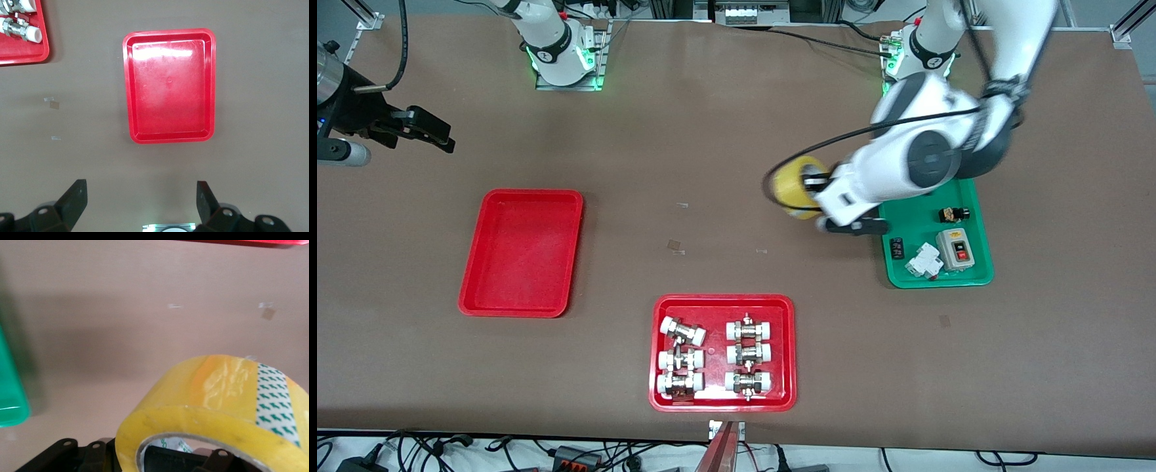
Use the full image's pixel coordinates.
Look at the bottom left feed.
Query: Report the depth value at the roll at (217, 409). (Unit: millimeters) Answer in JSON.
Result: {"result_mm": 63}
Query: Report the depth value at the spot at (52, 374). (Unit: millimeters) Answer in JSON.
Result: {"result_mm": 378}
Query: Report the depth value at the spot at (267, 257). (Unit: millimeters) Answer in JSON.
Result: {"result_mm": 369}
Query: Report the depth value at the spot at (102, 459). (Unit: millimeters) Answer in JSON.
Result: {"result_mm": 93}
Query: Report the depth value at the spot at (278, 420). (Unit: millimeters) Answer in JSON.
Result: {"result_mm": 62}
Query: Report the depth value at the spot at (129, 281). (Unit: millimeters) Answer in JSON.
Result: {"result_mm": 334}
